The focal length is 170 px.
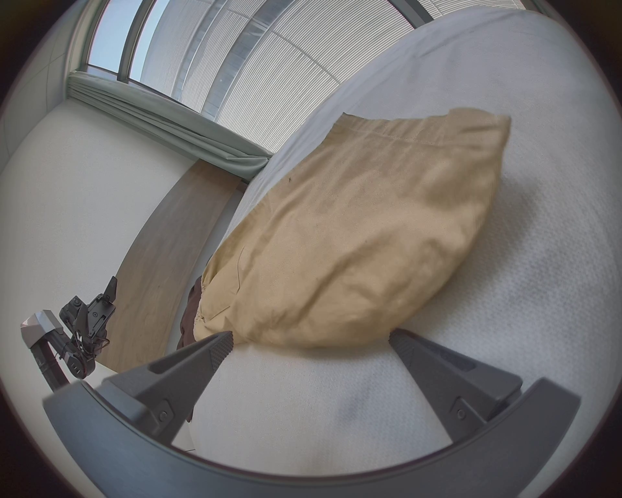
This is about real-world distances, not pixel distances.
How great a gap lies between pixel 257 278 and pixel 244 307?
3.5 cm

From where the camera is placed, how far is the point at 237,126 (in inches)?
38.54

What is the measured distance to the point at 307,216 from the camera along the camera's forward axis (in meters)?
0.18

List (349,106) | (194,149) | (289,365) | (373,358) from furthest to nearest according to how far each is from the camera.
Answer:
(194,149)
(349,106)
(289,365)
(373,358)

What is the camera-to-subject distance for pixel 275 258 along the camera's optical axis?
0.559 ft

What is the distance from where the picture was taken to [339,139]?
0.21 metres

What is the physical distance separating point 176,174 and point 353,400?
4.900 feet

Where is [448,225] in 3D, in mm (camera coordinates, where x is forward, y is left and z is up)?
(67, -67, 12)

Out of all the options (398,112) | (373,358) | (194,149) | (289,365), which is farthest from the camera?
(194,149)

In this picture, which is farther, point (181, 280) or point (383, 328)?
point (181, 280)

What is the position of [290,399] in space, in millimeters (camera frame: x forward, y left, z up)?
(97, 15, -109)

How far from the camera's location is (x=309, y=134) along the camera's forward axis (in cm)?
45.9

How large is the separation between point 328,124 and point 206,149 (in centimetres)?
108.1

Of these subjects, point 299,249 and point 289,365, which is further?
point 299,249

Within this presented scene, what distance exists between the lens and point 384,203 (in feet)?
0.35

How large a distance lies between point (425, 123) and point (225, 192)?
1.32m

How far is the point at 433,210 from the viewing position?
0.08 metres

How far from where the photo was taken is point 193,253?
877 mm

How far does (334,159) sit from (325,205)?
0.09 meters

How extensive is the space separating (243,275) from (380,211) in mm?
192

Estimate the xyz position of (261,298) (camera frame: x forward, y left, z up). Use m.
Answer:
(0.147, 0.044, -0.045)

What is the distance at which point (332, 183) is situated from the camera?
0.587ft

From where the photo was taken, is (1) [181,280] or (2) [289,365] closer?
(2) [289,365]
